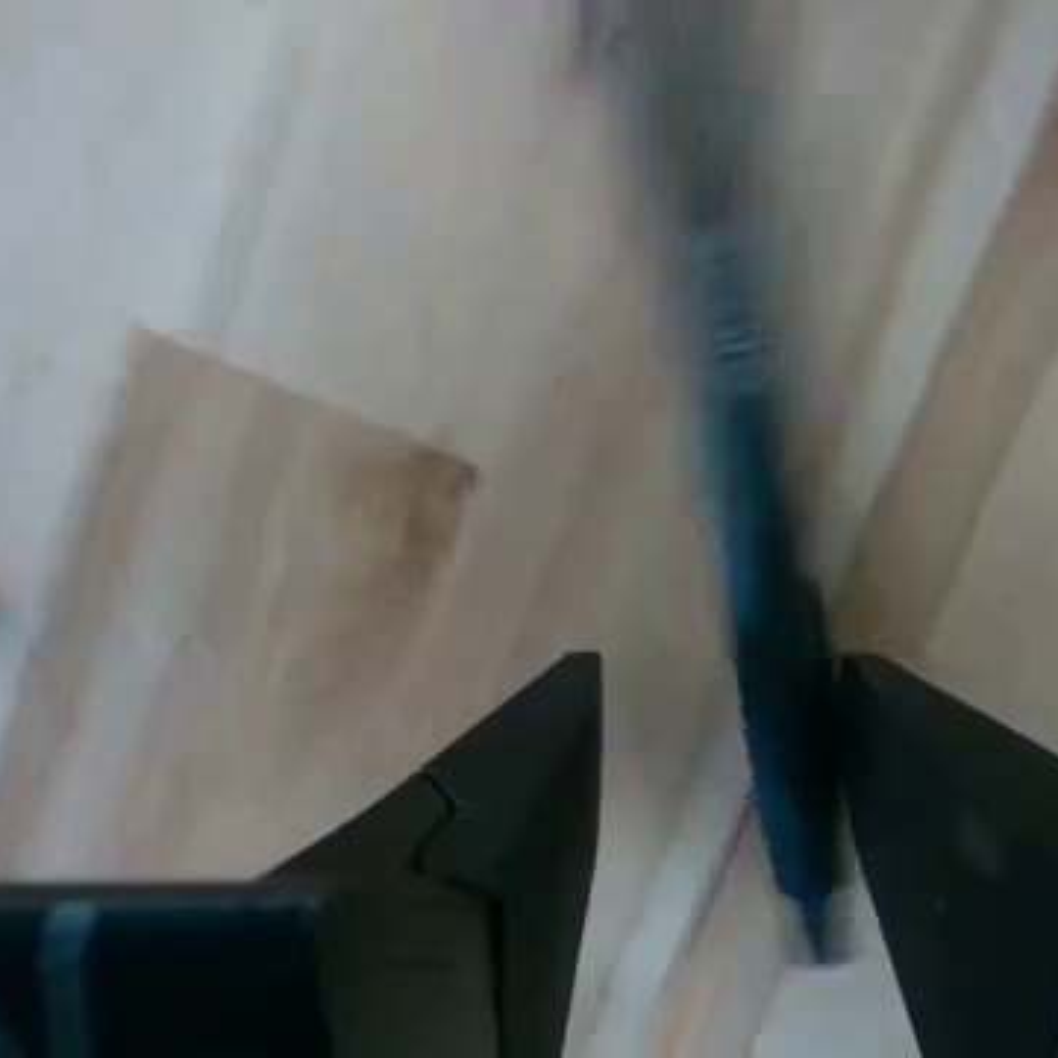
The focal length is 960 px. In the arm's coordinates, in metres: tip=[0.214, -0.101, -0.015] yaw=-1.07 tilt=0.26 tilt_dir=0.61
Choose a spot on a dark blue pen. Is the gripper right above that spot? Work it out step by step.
Dark blue pen: at (753, 636)
Where the gripper would land: (738, 703)
Gap right in the image ~ 0.002 m
Gap up in the image ~ 0.009 m
Image right, in the arm's axes = (cos(yaw), sin(yaw)) = (cos(-1.07), sin(-1.07)) = (0.480, -0.877)
Image up, in the arm's axes = (-sin(yaw), cos(yaw)) = (0.877, 0.480)
Move = gap right * image right + gap up * image up = 0.002 * (0.480, -0.877) + 0.009 * (0.877, 0.480) = (0.009, 0.003) m
New position = tip + move = (0.214, -0.101) + (0.009, 0.003) = (0.223, -0.098) m
Length of the move = sqrt(0.009**2 + 0.003**2) = 0.009 m
Lined up (within 0.02 m)? 0.009 < 0.02, so yes
